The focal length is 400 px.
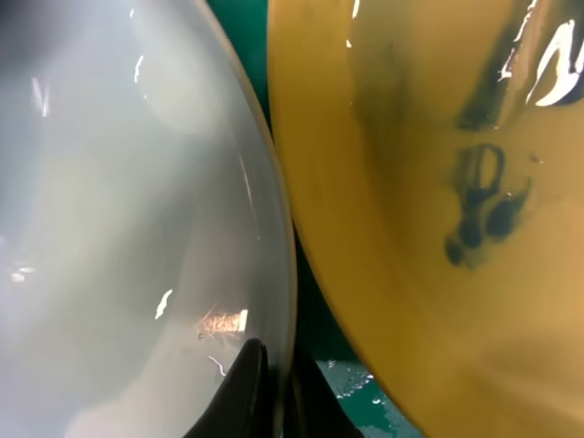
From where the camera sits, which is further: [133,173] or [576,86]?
[133,173]

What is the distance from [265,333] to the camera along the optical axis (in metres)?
0.098

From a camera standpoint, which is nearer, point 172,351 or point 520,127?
point 520,127

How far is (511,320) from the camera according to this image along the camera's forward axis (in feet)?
0.299

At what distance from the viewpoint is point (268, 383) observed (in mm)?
81

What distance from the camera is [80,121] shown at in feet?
0.319

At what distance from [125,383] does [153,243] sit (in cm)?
4.6

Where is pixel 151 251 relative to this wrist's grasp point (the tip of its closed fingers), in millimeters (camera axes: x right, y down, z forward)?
(-33, -26, 9)

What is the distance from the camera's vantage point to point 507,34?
7.7cm

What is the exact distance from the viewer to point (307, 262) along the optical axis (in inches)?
3.81

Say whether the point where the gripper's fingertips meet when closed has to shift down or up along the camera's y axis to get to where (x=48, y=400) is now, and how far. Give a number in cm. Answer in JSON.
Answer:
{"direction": "down", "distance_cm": 2.3}

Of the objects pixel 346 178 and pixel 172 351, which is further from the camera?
pixel 172 351

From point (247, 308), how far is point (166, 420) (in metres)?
0.046

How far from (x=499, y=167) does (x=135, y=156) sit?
83 millimetres

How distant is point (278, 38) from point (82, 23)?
0.160 ft

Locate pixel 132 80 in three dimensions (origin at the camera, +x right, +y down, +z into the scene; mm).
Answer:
(-38, -33, 92)

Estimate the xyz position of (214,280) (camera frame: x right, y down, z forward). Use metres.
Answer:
(-0.020, 0.016, 0.102)

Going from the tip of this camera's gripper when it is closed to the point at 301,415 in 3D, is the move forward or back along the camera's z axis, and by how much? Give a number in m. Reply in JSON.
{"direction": "back", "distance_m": 0.034}

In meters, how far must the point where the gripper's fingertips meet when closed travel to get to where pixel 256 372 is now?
0.021

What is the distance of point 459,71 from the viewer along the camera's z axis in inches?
3.12

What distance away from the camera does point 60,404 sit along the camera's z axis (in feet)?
0.395

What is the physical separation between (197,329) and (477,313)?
7.0 centimetres

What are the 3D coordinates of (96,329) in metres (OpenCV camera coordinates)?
(-0.057, 0.032, 0.113)

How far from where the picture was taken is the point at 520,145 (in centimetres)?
8.2
